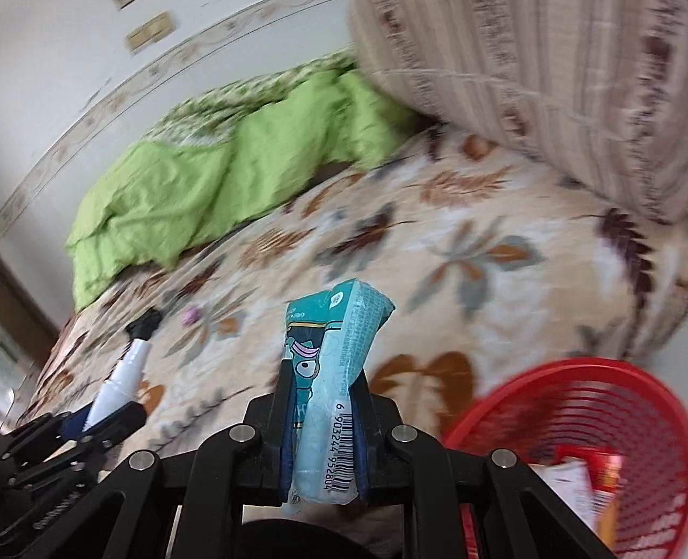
How far is pixel [108, 235] from where the picture was taken? Use mm.
709 mm

Find the distance between pixel [491, 233] and the camera. Use mm.
361 mm

dist pixel [274, 181] to pixel [491, 233]? Use mm.
536 mm

